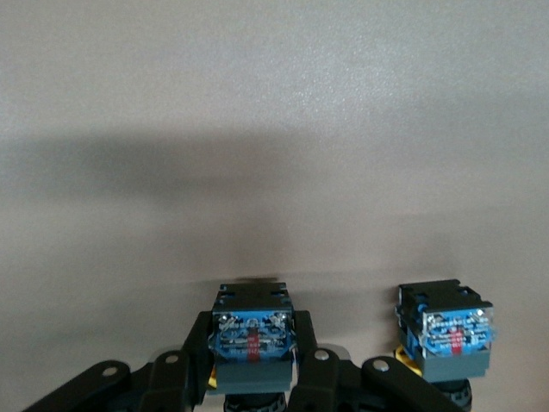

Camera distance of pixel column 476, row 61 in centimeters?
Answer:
Maybe 14.9 cm.
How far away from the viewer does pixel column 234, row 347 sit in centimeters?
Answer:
13.9 cm from the camera.
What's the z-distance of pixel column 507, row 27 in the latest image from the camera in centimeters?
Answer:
It's about 14.6 cm away.
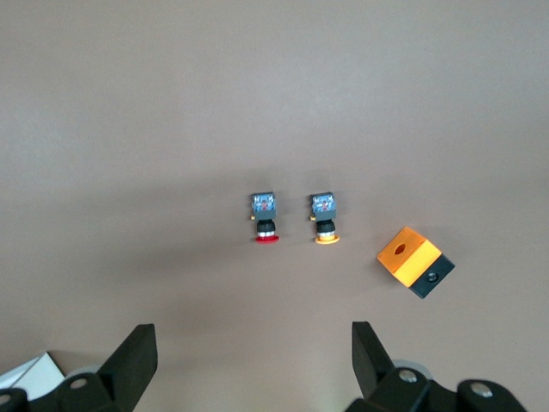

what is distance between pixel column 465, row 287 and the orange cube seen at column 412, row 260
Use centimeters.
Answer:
approx 17.7 cm
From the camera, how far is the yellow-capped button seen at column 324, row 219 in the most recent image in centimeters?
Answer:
Its depth is about 51.3 cm.
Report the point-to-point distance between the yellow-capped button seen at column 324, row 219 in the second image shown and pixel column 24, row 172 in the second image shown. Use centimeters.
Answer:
Roughly 46.5 cm.
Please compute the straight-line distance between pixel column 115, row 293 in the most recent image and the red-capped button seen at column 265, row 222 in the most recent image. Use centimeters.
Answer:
Just about 28.5 cm.
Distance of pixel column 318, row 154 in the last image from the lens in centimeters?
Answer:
Roughly 52.0 cm.
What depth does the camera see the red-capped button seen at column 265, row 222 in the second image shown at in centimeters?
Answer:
Maybe 51.4 cm.
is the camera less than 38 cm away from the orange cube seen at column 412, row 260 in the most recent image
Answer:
No
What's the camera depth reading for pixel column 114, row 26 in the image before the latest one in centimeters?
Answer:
Close to 13.8 cm.
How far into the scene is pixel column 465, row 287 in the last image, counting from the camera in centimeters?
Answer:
Approximately 58.0 cm.
